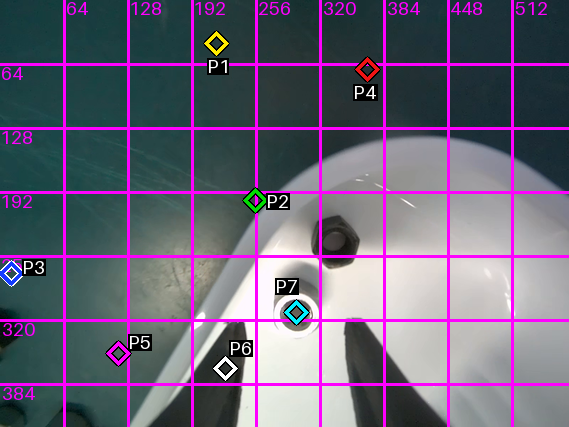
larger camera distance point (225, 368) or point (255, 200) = Point (255, 200)
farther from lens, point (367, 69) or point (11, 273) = Point (11, 273)
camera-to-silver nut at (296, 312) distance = 12.4 centimetres
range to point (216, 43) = 10.7 centimetres
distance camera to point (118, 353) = 14.5 centimetres
